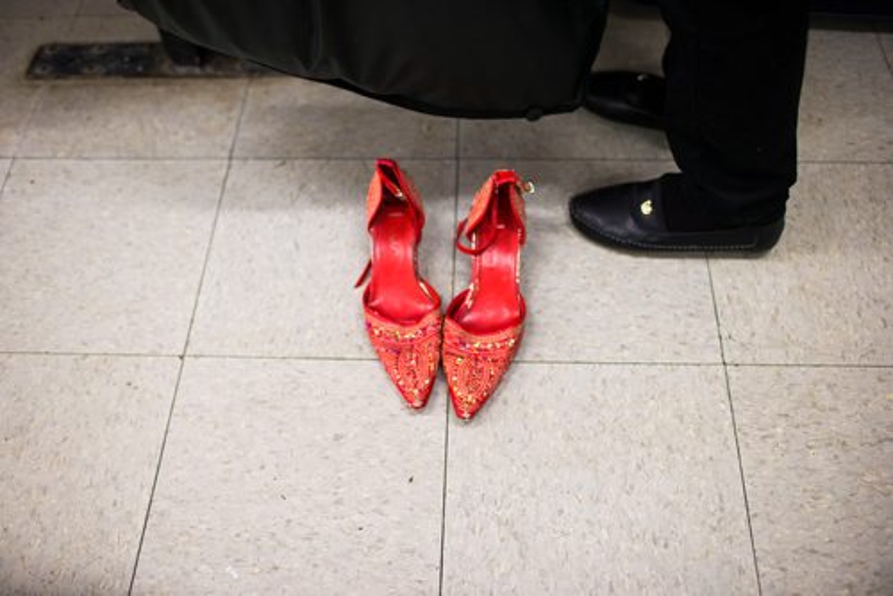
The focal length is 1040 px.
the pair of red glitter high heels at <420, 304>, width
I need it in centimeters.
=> About 17.0 cm.
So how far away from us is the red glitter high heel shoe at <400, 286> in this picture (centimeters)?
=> About 115.8 cm.
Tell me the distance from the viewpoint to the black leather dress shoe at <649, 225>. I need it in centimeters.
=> About 118.4 cm.
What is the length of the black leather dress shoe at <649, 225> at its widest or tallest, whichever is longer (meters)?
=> About 0.238 m.
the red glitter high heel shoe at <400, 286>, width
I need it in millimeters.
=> About 79 mm.
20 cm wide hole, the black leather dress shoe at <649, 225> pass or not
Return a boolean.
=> True
